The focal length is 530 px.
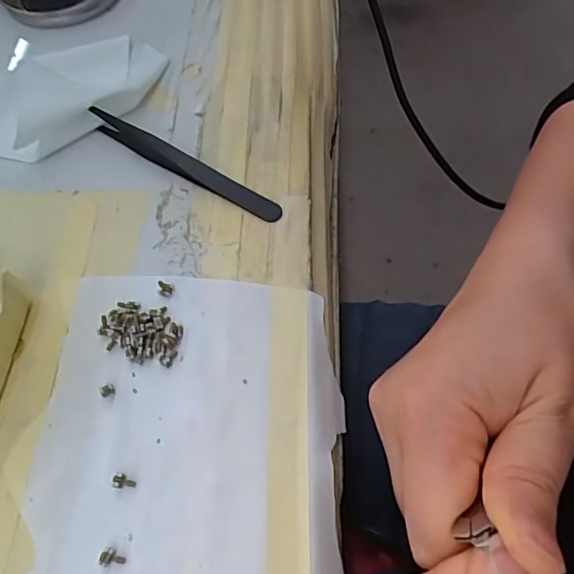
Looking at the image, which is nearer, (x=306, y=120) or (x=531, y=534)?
(x=531, y=534)

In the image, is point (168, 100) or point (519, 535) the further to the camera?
point (168, 100)

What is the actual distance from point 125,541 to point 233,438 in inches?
1.95

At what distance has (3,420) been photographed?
0.204 meters

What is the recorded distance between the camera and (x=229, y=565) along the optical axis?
0.176 metres

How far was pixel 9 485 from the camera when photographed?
19.0 cm

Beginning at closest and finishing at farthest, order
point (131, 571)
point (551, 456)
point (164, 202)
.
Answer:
point (551, 456) → point (131, 571) → point (164, 202)

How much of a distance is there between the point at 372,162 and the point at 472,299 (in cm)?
114.5

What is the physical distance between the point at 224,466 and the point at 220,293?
0.073 metres

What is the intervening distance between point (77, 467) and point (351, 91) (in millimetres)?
1421

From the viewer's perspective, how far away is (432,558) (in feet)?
0.490

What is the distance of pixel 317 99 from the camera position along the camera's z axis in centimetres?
29.5

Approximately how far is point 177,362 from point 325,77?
0.187m

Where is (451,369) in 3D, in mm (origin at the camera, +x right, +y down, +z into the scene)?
(51, 26, 167)

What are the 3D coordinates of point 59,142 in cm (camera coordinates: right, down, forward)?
(-11.6, -7.4, 27.2)

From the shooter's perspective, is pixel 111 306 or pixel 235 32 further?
pixel 235 32

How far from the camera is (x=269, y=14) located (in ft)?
1.024

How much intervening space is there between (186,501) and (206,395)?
39 mm

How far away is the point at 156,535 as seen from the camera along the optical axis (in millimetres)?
182

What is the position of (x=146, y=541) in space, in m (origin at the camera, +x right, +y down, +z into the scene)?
(-0.048, 0.087, 0.180)

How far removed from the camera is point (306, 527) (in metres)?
0.181

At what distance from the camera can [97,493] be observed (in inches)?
7.39

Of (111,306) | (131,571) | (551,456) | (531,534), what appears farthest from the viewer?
(111,306)
